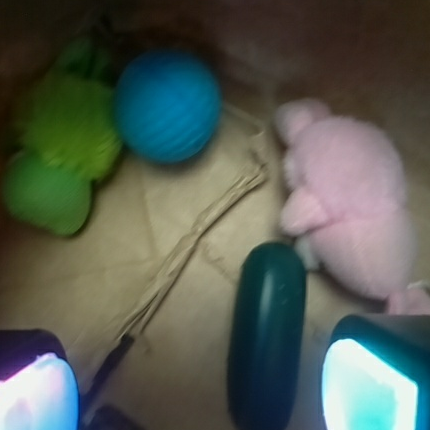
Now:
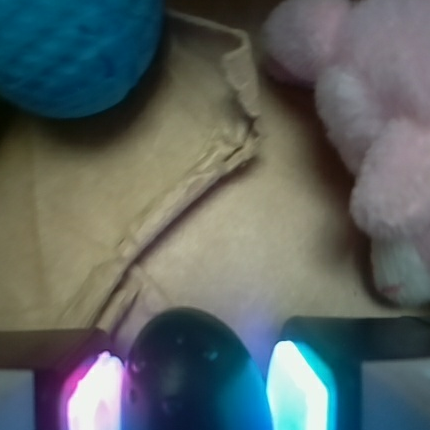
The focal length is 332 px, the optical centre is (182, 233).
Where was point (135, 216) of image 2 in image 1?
[201, 211]
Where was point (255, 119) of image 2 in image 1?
[264, 164]
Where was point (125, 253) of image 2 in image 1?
[198, 230]
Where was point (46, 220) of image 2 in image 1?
[152, 213]
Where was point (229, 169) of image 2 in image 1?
[251, 187]
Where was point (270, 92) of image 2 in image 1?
[273, 143]
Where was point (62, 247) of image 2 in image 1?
[163, 227]
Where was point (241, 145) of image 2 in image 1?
[257, 174]
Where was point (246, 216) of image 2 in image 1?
[259, 211]
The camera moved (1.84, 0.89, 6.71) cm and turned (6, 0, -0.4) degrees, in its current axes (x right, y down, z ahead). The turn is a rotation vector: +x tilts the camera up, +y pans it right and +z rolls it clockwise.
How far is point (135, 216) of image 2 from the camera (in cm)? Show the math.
In image 1: (201, 211)
Lens distortion: small
Without the rotation = (201, 211) rotated by (-6, 0, 0.4) degrees = (201, 246)
Shift in x = 201 - 135 = 66 px
Pixels from centre = 201 - 182 = 19 px
Depth = (focal length × move right - pixels from centre × move ahead) / shift = (332 × 1.84 - 19 × 6.71) / 66 = (610.88 - 127.49) / 66 = 483.39 / 66 = 7.3 cm
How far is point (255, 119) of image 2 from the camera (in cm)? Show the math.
In image 1: (264, 164)
Lens distortion: small
Without the rotation = (264, 164) rotated by (-6, 0, 0.4) degrees = (263, 200)
Shift in y = 200 - 119 = 81 px
Pixels from centre = 200 - 233 = -33 px
Depth = (focal length × move down - pixels from centre × move ahead) / shift = (332 × 0.89 - (-33) × 6.71) / 81 = (295.48 - (-221.43)) / 81 = 516.91 / 81 = 6.4 cm
